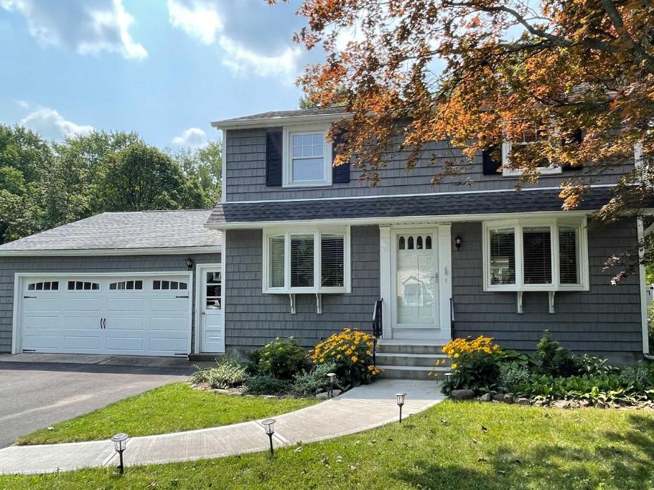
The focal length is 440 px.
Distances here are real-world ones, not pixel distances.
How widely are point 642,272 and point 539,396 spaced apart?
149 inches

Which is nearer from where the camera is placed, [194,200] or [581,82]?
[581,82]

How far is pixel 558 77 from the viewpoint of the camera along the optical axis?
17.6 ft

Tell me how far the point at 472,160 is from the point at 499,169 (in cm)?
168

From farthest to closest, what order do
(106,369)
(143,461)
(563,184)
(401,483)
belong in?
(106,369) → (563,184) → (143,461) → (401,483)

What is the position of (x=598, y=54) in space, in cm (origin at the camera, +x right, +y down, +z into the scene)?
(318, -223, 509)

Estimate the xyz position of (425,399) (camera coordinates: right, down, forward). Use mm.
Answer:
(1426, 2235, 6380)

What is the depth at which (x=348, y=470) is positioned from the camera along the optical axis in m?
3.97

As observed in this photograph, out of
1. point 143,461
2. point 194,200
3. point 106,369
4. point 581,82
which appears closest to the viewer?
point 143,461

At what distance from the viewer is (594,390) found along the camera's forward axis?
234 inches

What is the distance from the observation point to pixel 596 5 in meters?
4.41

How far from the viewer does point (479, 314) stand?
8402 millimetres

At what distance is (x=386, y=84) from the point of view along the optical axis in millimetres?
5683

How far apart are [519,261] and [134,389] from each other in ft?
23.9

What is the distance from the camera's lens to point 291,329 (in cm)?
923

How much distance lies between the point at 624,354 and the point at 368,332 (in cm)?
464

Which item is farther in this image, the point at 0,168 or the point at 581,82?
the point at 0,168

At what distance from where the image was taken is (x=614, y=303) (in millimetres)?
7914

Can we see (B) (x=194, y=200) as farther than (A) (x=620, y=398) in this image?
Yes

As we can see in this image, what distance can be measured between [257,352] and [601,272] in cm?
652

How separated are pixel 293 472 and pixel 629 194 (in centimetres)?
653

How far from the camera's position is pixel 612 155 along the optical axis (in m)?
6.71

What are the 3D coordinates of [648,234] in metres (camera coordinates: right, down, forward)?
(5.91, -0.19, 7.95)
